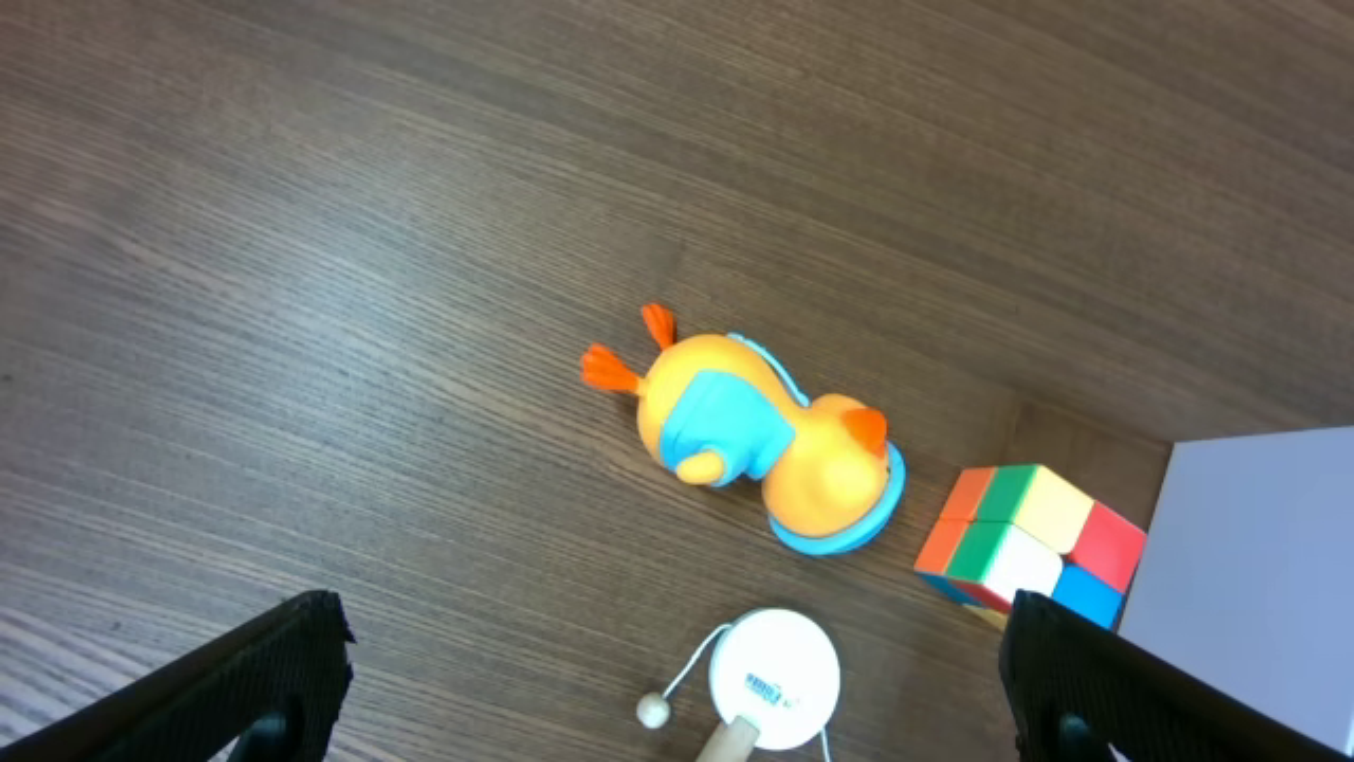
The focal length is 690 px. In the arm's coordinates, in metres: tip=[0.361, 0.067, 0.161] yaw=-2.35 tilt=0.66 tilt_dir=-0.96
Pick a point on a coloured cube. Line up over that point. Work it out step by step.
Coloured cube: pixel (1107, 551)
Where the gripper would land: (610, 555)
Gap right in the picture ≈ 0.173 m
Gap up in the picture ≈ 0.003 m
Picture right, in the arm's axes = (cos(yaw), sin(yaw)) = (cos(-2.35), sin(-2.35)) = (-0.703, -0.711)
Picture up, in the arm's axes = (-sin(yaw), cos(yaw)) = (0.711, -0.703)
Move = gap right · picture right + gap up · picture up = 0.173 · (-0.703, -0.711) + 0.003 · (0.711, -0.703) = (-0.119, -0.125) m
Target = tip + move = (0.361, 0.067) + (-0.119, -0.125) = (0.242, -0.058) m
Length of the move = √((-0.119)² + (-0.125)²) = 0.173 m
Lined up before moving (within 0.02 m)? 0.173 ≥ 0.02, so no
